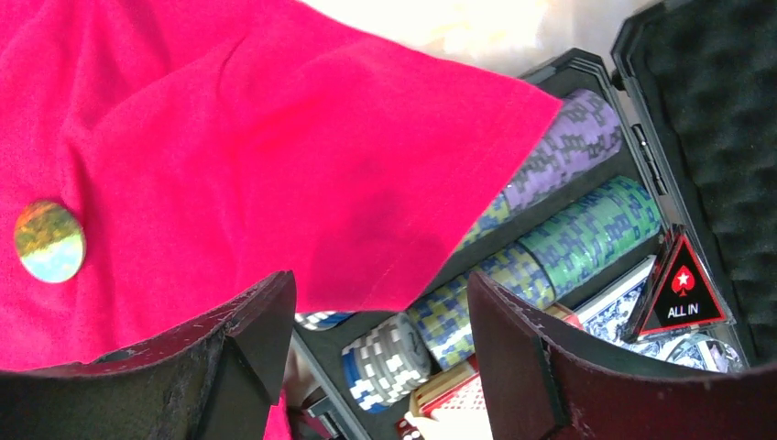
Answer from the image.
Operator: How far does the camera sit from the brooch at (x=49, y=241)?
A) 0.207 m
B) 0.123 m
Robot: A
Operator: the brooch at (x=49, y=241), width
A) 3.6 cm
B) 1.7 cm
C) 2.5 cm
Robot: A
